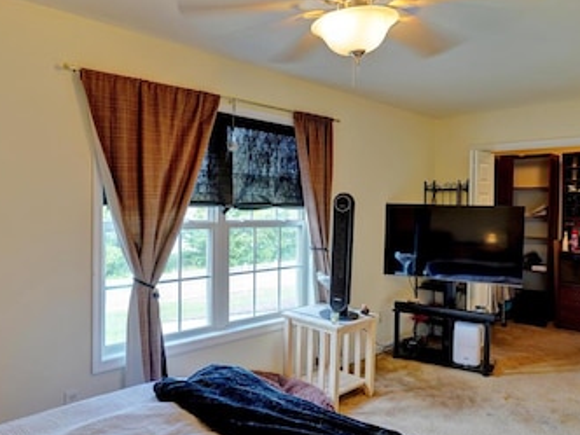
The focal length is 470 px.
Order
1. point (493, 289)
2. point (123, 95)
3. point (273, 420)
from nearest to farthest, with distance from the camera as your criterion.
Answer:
point (273, 420) → point (123, 95) → point (493, 289)

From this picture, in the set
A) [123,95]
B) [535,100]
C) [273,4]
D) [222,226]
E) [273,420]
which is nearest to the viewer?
[273,420]

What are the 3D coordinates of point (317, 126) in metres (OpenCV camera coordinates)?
(0.21, -0.72, 3.75)

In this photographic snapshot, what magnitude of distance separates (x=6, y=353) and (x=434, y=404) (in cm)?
274

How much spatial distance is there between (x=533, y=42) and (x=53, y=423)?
122 inches

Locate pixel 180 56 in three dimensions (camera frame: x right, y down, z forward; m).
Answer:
(-0.69, -1.01, 2.94)

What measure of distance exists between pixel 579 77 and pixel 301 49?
2173 mm

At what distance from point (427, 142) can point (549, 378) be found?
2532 millimetres

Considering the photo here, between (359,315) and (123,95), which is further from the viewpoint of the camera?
(359,315)

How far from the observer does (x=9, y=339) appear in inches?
91.5

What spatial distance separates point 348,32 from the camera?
1774mm

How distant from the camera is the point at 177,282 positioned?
3.06 metres

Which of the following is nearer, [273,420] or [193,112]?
[273,420]

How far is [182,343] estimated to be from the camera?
9.92ft

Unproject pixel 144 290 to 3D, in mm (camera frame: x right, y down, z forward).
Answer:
(-850, 425, 2714)

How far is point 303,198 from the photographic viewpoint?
373 cm

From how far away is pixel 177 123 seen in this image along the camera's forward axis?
2.84 metres

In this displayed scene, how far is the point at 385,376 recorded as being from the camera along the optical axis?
392 centimetres

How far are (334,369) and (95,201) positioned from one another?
6.15ft

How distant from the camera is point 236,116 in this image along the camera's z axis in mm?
3244

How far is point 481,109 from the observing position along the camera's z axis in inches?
184

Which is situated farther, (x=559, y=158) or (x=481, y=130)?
(x=559, y=158)

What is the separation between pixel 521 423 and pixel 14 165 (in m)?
3.39
